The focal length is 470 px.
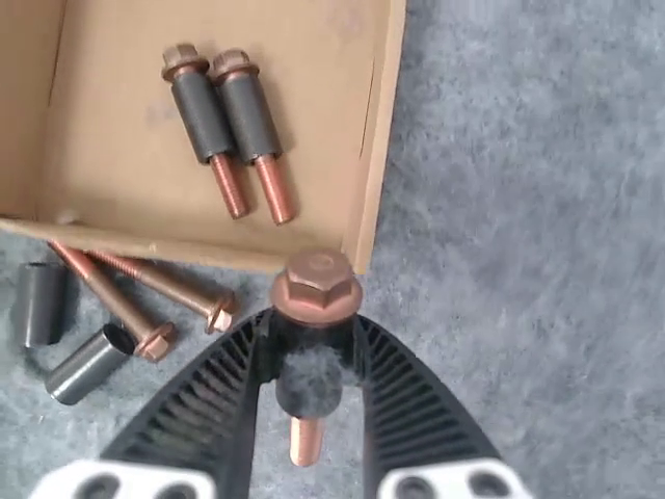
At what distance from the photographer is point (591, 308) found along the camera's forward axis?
0.215 meters

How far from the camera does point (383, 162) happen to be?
0.177 meters

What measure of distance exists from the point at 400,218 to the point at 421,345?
2.35 inches

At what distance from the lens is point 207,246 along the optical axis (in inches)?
8.41

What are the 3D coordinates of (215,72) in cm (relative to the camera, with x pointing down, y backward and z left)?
(-8.2, -21.6, 5.8)

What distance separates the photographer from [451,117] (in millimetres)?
224

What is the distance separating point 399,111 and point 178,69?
0.104 m

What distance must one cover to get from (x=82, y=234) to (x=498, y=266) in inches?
7.30

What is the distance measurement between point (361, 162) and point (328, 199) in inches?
0.91

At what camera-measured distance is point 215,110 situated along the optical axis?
21.3 cm

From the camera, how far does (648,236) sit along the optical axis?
0.724 ft

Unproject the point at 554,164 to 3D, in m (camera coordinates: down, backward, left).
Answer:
(-0.041, -0.223, -0.101)

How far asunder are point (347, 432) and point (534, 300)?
10.6cm

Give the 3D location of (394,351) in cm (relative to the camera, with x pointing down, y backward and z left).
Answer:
(2.4, -11.2, -1.2)

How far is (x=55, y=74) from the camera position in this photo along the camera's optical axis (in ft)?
0.723

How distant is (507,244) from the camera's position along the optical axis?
0.217 metres

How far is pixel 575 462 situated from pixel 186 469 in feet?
0.653

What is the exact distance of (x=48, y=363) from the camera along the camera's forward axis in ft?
0.728
